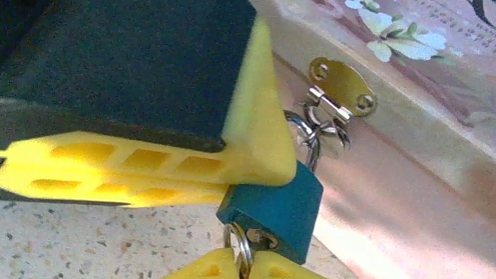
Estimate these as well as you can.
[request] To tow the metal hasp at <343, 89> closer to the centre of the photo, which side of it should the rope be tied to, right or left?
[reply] Left.
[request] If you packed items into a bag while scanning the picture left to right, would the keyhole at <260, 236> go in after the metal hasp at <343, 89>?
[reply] No.
